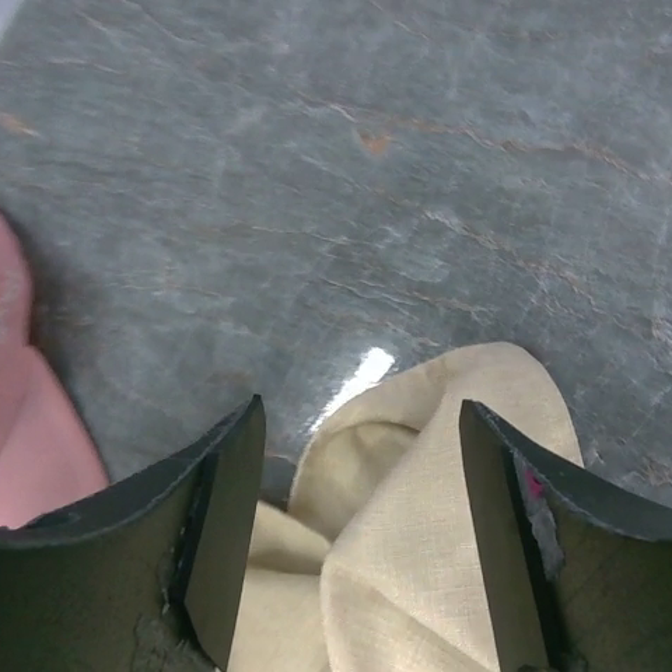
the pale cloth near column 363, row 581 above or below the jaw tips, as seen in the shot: below
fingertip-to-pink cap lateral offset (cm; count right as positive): -19.0
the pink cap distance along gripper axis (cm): 6.3
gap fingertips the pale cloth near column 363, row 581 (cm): 11.4
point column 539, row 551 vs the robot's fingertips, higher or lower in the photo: lower
